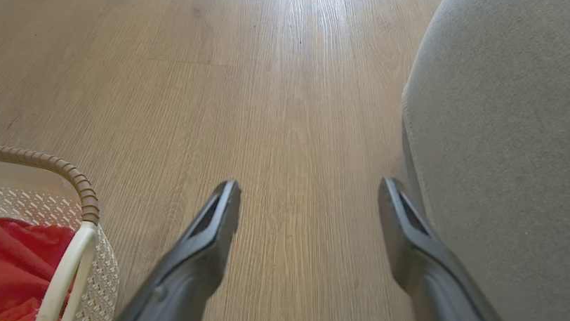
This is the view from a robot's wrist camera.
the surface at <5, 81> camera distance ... 537 mm
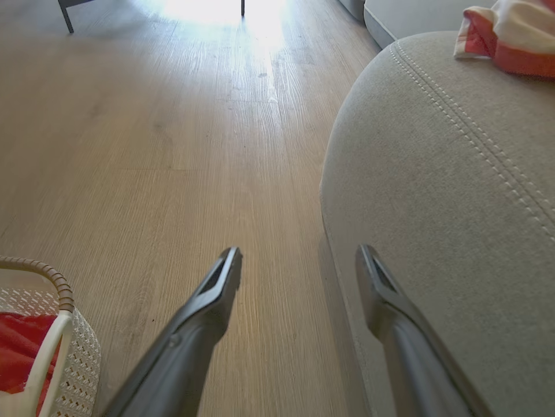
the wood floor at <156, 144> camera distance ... 659 mm
